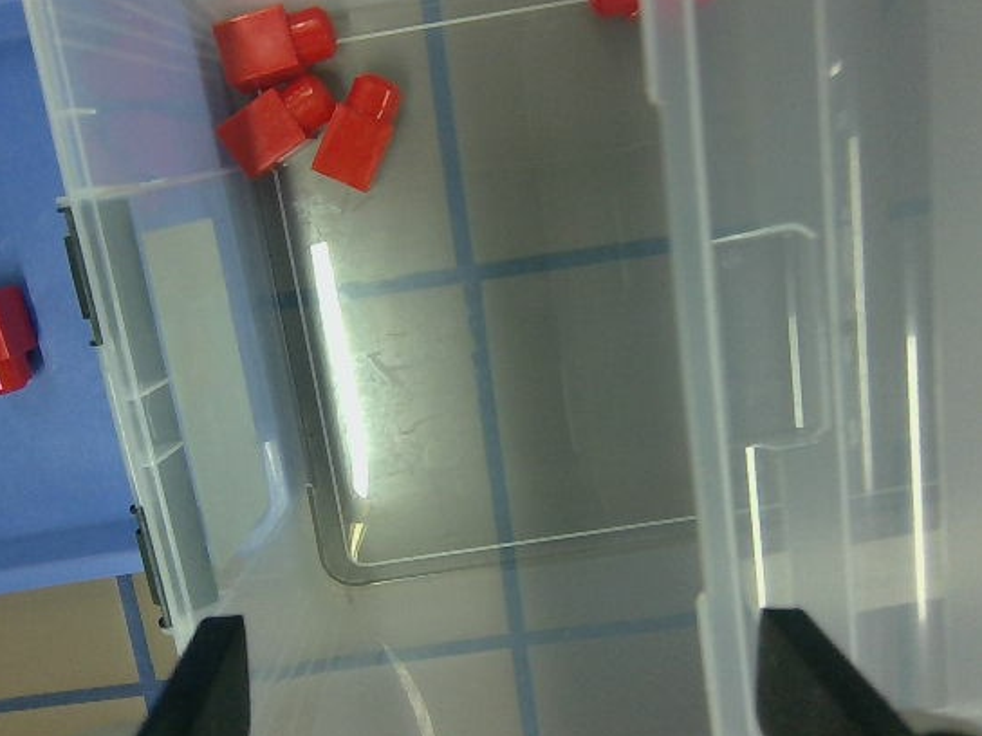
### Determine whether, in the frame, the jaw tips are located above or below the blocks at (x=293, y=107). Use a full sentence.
The jaw tips appear below the blocks at (x=293, y=107) in the frame.

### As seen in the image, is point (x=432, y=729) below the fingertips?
Yes.

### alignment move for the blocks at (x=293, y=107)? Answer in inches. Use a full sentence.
In the plane perpendicular to the gripper's axis, the tool must move to align with the blocks at (x=293, y=107) by 3.3 inches left and 5.5 inches up.

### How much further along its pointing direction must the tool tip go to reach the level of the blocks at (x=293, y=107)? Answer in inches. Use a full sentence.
Only counting the approach direction, the blocks at (x=293, y=107) are forward of the fingertip plane by 10.9 inches.

